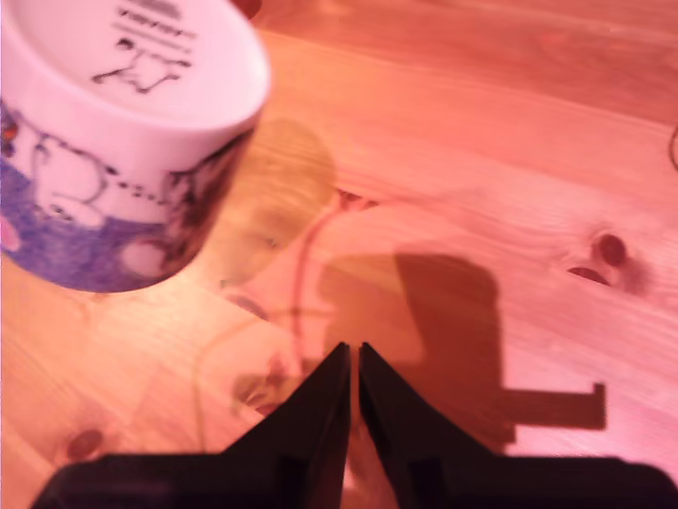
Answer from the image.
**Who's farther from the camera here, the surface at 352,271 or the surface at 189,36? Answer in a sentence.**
Of the pair the surface at 352,271 and the surface at 189,36, the one farther out is the surface at 352,271.

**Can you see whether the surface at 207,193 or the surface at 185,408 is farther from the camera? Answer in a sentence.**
Between the surface at 207,193 and the surface at 185,408, the one lying at greater depth is the surface at 185,408.

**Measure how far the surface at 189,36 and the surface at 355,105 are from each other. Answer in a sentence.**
The estimated distance from the surface at 355,105 to the surface at 189,36 is 18.5 cm.

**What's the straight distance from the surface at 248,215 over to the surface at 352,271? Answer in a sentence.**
The direct distance between the surface at 248,215 and the surface at 352,271 works out to 8.3 cm.

